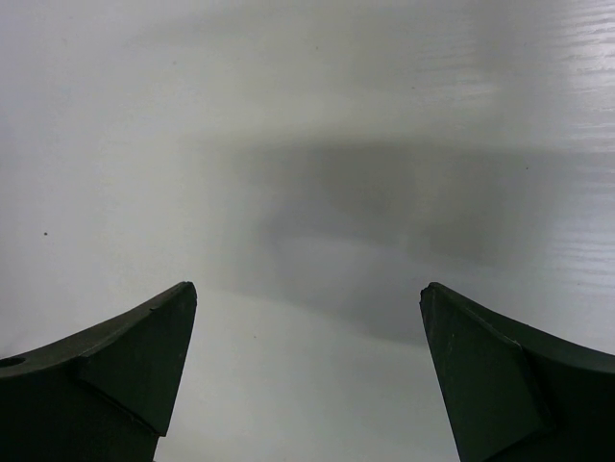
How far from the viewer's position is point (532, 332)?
0.093 meters

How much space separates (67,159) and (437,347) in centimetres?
26.2

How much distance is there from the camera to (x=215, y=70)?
17.9 centimetres

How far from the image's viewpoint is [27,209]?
306 mm

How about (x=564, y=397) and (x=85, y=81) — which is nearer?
(x=564, y=397)

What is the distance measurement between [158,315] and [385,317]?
0.379 feet

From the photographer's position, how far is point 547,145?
128 millimetres

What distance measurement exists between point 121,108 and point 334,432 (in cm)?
23.8

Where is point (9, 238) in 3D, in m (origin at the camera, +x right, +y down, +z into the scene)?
(-0.277, 0.002, 0.339)

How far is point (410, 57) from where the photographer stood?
13.6 centimetres

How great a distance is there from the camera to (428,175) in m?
0.150

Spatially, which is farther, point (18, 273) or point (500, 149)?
point (18, 273)

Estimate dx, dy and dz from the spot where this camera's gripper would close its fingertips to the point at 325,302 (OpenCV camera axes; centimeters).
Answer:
(0.9, 1.5, 5.6)

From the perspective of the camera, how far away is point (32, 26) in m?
0.222

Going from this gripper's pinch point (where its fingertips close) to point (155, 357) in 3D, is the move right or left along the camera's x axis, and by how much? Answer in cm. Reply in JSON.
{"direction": "left", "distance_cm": 4.4}

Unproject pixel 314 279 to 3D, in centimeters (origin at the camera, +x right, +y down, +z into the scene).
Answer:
(0.0, 2.3, 20.2)

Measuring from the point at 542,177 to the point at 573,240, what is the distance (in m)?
0.027

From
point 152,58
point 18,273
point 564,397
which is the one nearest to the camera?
point 564,397

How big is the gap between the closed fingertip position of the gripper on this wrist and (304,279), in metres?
0.056

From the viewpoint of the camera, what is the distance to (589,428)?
2.39 inches

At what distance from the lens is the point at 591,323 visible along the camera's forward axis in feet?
0.487

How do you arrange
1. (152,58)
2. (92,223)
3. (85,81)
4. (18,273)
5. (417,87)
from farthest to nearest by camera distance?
1. (18,273)
2. (92,223)
3. (85,81)
4. (152,58)
5. (417,87)

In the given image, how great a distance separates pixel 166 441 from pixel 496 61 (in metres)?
0.401

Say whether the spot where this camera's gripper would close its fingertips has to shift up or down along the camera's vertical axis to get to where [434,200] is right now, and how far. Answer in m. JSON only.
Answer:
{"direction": "up", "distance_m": 0.036}

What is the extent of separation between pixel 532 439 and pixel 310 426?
20.3cm

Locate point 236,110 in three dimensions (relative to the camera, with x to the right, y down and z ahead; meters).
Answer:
(-0.038, -0.061, 0.183)

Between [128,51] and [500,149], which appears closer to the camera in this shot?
[500,149]
